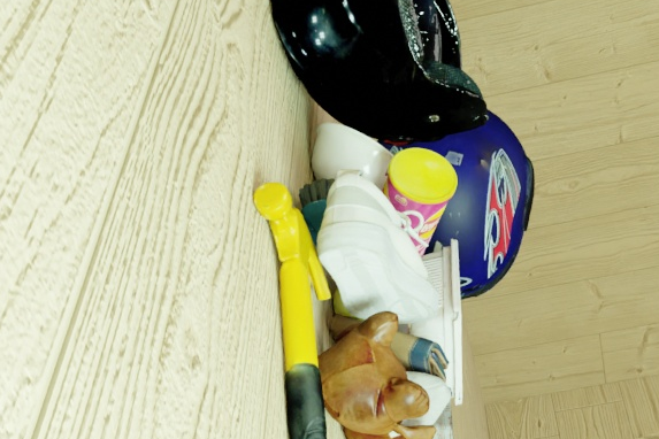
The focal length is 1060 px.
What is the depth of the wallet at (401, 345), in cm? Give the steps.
Edge pixels: (328, 322), (448, 365)
Physical size ~ 13.2 cm
Apparent size = sqrt((448 - 328)**2 + (365 - 322)**2) = 127 px
Depth = focal length * physical size / apparent size = 1060 * 13.2 / 127 = 110.2 cm
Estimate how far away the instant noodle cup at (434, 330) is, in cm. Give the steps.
Edge pixels: (449, 245), (455, 405)
Physical size ~ 18.8 cm
Apparent size = sqrt((455 - 449)**2 + (405 - 245)**2) = 160 px
Depth = focal length * physical size / apparent size = 1060 * 18.8 / 160 = 124.5 cm
